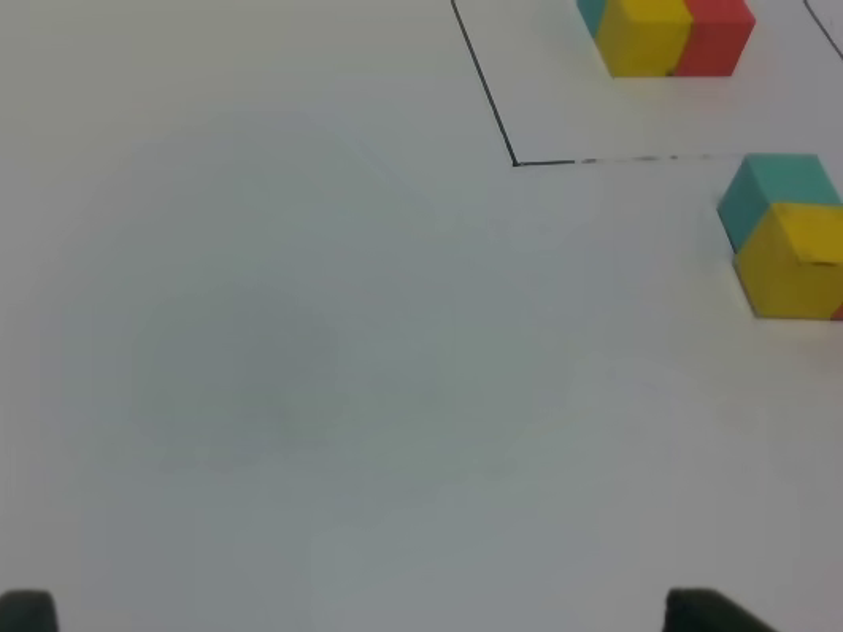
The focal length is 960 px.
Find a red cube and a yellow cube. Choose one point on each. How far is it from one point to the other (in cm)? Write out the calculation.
Red cube: at (724, 23), depth ~ 55.0 cm
Yellow cube: at (643, 32), depth ~ 55.2 cm
Gap across the image ~ 4.5 cm
Depth gap = 55.2 - 55.0 = 0.2 cm
Total distance = sqrt(gap across the image**2 + depth gap**2) = sqrt(4.5**2 + 0.2**2) = 4.5 cm
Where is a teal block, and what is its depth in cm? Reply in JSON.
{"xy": [770, 178], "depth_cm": 47.6}
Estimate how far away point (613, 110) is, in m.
0.56
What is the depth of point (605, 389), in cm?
43.4
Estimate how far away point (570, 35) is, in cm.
59.6
